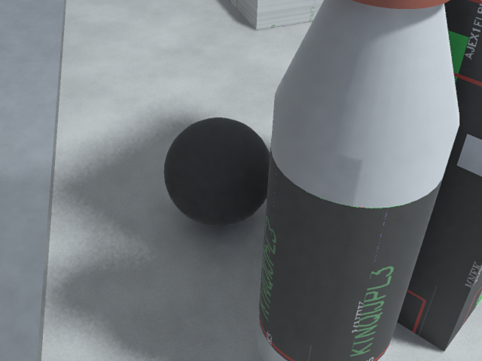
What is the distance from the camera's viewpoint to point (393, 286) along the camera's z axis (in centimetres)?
17.2

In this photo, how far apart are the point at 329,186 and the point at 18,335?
937 millimetres

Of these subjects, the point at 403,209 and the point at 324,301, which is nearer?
the point at 403,209

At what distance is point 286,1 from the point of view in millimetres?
419

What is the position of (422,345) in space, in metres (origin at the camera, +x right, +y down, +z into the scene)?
(0.069, 0.062, 0.222)

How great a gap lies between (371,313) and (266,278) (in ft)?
0.113

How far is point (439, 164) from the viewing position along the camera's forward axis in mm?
146

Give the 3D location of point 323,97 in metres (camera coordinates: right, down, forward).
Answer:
(0.019, -0.019, 0.137)

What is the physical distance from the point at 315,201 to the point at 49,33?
5.938ft

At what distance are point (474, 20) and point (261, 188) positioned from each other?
0.117 meters

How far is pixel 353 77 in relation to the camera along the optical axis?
0.435 ft

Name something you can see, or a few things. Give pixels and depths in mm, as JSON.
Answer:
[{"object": "ball", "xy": [218, 171], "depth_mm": 237}]

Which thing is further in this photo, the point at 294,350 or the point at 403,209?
the point at 294,350

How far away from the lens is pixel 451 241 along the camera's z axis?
0.192 metres

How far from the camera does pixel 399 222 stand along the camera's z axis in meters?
0.152

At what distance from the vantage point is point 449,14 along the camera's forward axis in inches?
6.15

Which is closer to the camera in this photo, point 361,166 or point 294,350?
point 361,166

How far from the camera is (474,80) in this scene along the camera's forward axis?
16.0 centimetres
